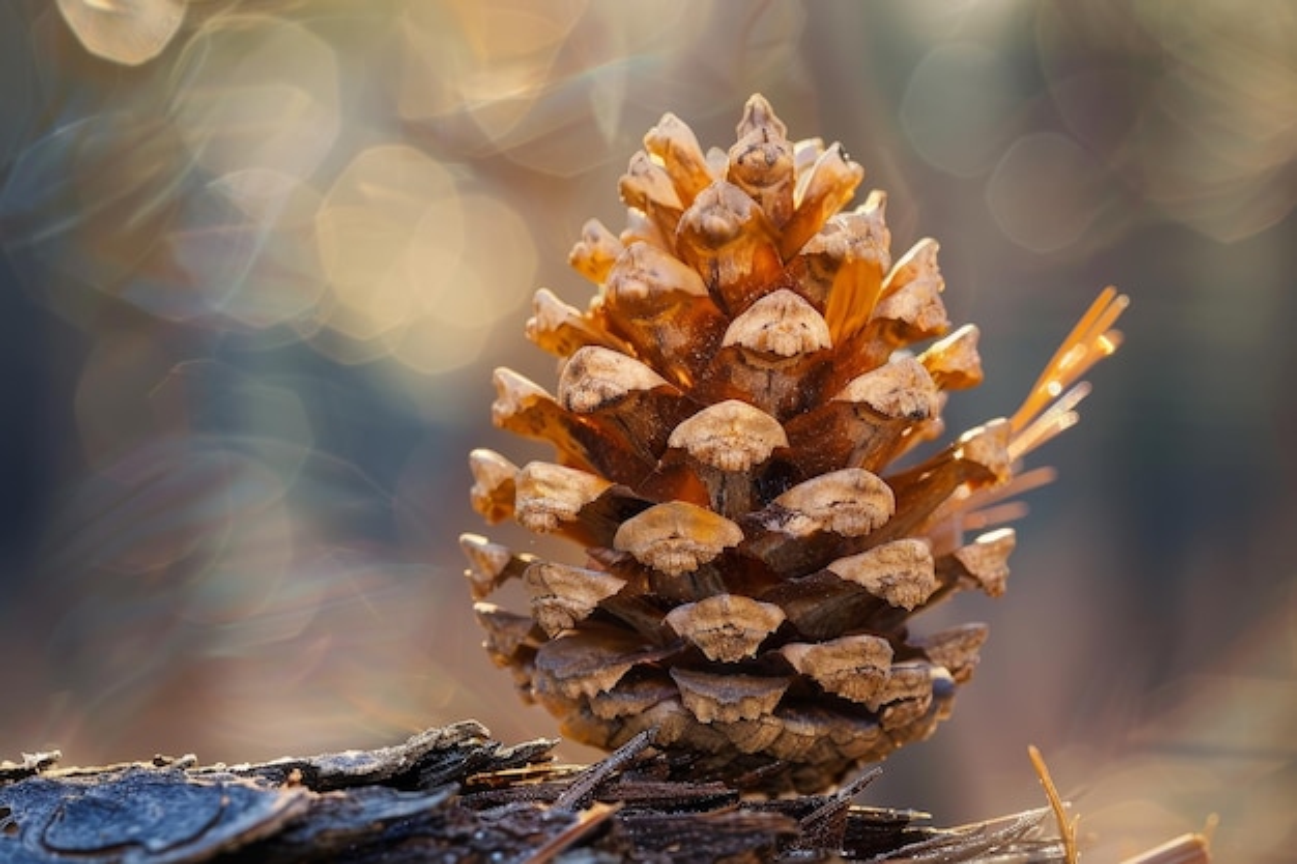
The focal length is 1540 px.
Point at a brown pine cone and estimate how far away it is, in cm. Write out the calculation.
Position in the image: (755, 469)
Opposite edges: (717, 773), (780, 121)
Size in the image = sqrt((780 - 717)**2 + (773 - 121)**2) = 655 px
True size ~ 6.6 cm
Depth = focal length * true size / size in the image = 1540 * 6.6 / 655 = 15.5 cm
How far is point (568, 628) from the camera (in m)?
0.156
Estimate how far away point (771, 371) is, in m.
0.154
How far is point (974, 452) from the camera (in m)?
0.157
